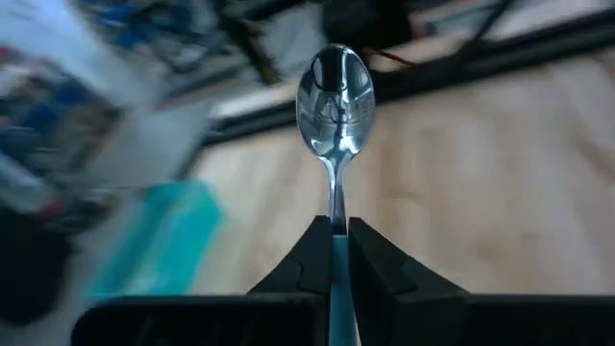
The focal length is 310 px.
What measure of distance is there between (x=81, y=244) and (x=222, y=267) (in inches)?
100.66

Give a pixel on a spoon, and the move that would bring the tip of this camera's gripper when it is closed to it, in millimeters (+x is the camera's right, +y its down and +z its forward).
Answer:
[335, 101], offset (-1, -47, 6)

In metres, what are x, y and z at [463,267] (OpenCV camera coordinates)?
(0.144, 0.086, 0.290)

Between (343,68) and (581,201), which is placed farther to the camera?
(581,201)

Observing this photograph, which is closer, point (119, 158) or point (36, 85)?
point (119, 158)

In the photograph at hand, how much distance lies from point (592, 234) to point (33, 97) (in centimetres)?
481.9

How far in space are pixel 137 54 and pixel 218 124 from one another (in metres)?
5.34

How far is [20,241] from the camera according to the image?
2006 mm

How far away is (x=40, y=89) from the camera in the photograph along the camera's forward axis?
12.051ft

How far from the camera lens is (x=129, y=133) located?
3591 mm

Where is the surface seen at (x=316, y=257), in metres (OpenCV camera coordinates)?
(0.001, 0.019, 0.074)

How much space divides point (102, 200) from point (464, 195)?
298.9 cm

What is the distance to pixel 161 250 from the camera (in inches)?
19.18

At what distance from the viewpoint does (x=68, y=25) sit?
4400 mm

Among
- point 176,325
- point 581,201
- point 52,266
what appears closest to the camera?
point 176,325

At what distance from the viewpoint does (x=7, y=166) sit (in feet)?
9.14

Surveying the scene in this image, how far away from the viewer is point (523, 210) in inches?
11.91

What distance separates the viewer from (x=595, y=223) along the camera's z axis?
26.9cm
